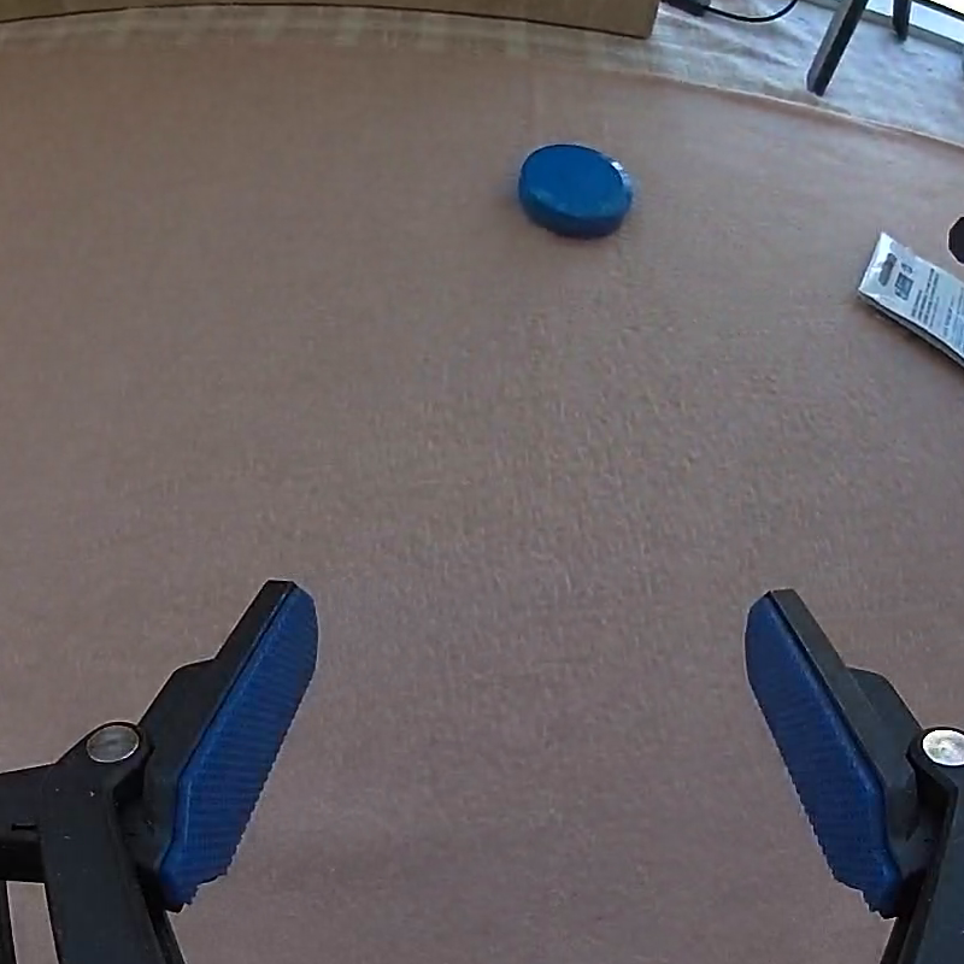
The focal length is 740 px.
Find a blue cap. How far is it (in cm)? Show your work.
Position in the image: (577, 189)
Edges: (518, 185), (633, 197)
Span in the image = √((633 - 518)² + (197 - 185)²) = 116 px
Physical span ≈ 5.0 cm
Distance = focal length · physical span / span in the image = 740 · 5.0 / 116 = 31.9 cm
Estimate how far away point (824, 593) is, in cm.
23.4
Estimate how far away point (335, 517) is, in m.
0.22
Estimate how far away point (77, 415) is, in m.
0.23
